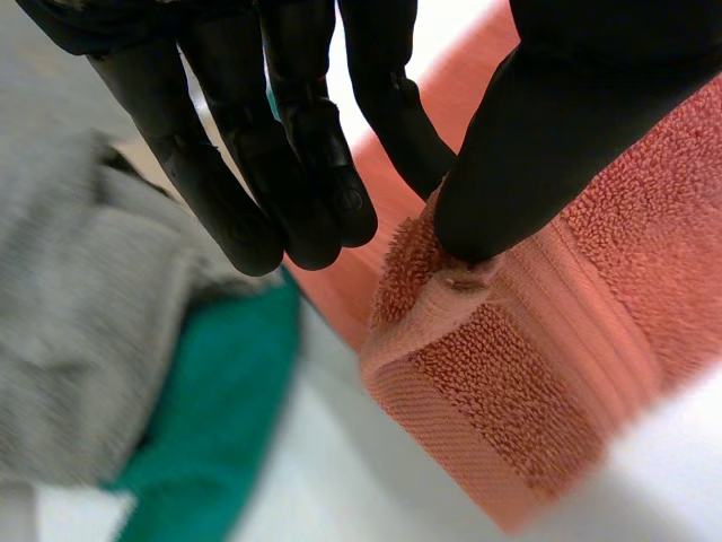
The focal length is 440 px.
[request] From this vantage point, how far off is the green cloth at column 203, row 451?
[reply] 0.23 m
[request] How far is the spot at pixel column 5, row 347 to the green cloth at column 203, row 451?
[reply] 0.13 m
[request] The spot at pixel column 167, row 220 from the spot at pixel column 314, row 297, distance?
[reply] 0.10 m
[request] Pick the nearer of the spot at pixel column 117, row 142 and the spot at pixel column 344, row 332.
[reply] The spot at pixel column 344, row 332
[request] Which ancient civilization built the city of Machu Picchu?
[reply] The Inca
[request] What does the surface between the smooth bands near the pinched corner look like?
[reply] It has a fuzzy texture made of many small raised loops.
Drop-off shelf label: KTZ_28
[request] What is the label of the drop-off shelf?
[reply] KTZ_28
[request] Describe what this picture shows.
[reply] A black robotic hand pinches the corner of an orange towel, with blurry grey and green cloths lying on a white surface to the left.
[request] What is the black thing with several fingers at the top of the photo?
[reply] A robotic hand
